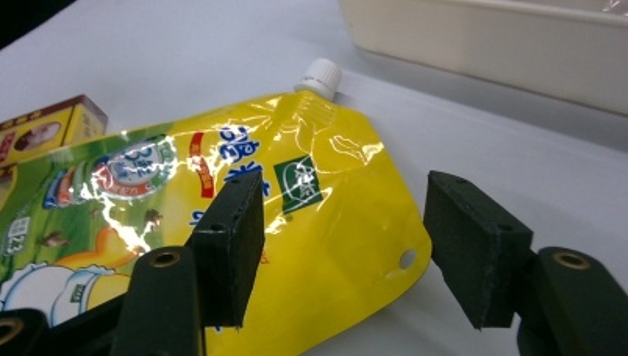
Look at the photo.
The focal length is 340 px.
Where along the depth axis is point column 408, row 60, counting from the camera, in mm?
193

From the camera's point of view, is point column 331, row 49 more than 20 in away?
no

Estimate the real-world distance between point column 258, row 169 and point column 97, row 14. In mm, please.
325

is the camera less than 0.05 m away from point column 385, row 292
no

